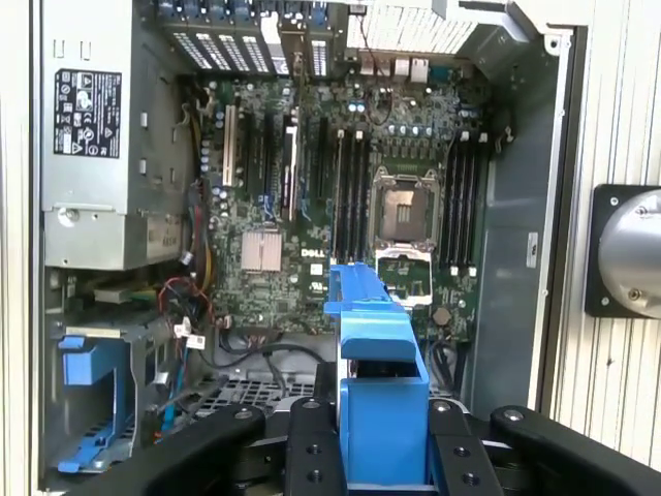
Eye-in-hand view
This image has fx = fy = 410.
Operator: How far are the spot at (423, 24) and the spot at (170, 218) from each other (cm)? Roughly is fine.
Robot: Close to 29 centimetres.
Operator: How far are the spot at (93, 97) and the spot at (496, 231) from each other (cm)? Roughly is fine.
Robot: Close to 39 centimetres.
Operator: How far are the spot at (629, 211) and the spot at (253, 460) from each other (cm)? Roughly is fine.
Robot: Close to 52 centimetres.
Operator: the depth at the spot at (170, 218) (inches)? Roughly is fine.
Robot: Somewhere near 16 inches.
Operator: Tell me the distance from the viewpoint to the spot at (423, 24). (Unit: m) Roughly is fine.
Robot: It's about 0.33 metres away.
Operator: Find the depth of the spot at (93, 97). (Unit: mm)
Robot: It's 303 millimetres away.
